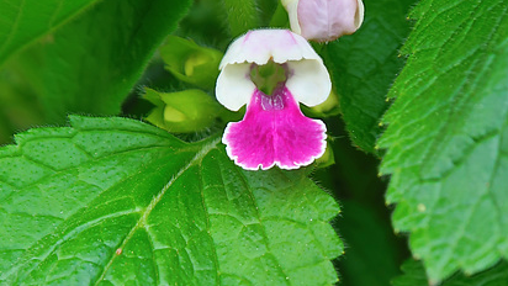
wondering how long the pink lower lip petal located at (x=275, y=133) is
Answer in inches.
approximately 0.7 in
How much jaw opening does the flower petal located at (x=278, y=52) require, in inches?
approximately 0.8 in
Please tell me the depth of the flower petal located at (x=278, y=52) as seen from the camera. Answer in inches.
approximately 8.9 in
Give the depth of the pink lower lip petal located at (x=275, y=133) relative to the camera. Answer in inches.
approximately 9.0 in
